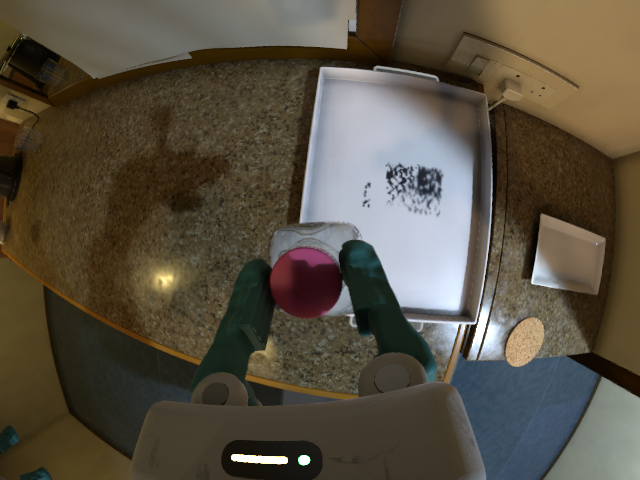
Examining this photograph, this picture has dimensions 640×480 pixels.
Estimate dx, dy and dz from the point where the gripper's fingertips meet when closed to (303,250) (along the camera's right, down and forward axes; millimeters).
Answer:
(-1, -10, -16)

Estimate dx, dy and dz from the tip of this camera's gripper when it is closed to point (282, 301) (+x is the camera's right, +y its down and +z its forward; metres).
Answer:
(-0.010, 0.011, -0.015)

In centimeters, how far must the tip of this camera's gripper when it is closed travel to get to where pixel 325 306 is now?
2.3

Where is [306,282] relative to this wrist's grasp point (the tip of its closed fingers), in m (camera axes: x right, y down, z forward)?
(0.000, 0.003, -0.016)

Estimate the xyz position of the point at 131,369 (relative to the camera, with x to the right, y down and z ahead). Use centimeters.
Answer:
(-123.8, 85.0, 123.5)

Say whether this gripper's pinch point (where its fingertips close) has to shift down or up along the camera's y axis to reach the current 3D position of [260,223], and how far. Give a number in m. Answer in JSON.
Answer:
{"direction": "up", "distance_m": 0.038}

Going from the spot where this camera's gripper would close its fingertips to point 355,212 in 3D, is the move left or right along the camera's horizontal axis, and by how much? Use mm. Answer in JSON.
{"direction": "right", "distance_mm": 53}

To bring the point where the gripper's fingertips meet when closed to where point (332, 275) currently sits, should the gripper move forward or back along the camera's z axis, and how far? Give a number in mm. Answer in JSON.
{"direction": "back", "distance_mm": 17}

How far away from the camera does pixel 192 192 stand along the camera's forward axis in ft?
1.21

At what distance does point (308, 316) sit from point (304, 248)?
29 mm

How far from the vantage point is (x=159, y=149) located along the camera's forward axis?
0.37m

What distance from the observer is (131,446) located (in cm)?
127.8

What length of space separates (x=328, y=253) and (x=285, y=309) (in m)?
0.03

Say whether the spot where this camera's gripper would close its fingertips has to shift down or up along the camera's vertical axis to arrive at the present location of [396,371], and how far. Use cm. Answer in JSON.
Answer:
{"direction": "down", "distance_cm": 1.9}

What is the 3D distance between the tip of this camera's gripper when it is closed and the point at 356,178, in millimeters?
245

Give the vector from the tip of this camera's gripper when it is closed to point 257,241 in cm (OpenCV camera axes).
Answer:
(-8.2, -1.2, 23.6)

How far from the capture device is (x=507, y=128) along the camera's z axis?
0.35 meters

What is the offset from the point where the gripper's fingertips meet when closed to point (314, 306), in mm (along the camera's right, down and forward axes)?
(3, 13, -16)

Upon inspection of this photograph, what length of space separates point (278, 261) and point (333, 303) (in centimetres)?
2.9

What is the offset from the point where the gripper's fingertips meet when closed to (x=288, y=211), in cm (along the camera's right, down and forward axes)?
(-3.8, -5.4, 23.1)
